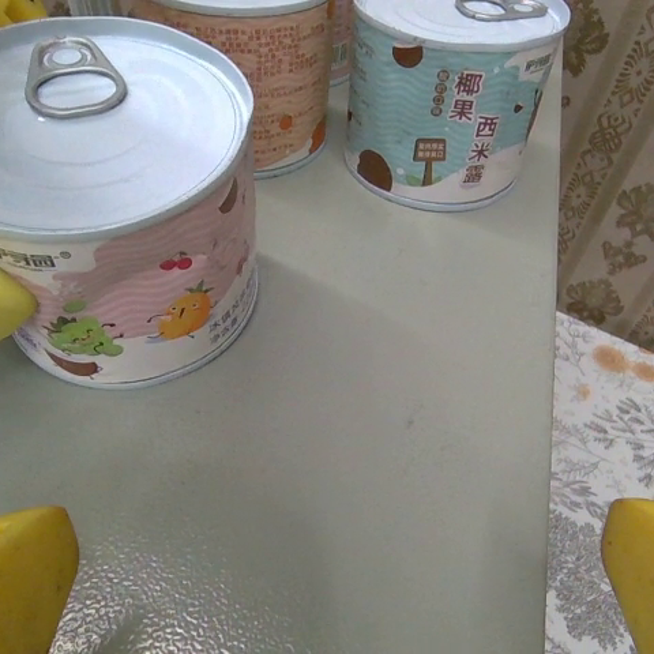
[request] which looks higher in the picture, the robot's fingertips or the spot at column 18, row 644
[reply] the robot's fingertips
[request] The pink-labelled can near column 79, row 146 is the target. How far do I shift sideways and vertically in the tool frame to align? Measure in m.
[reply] left 0.054 / up 0.059
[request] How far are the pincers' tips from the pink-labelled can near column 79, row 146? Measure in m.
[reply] 0.093
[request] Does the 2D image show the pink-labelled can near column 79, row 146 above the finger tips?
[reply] yes
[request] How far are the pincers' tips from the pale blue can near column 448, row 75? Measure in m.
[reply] 0.143
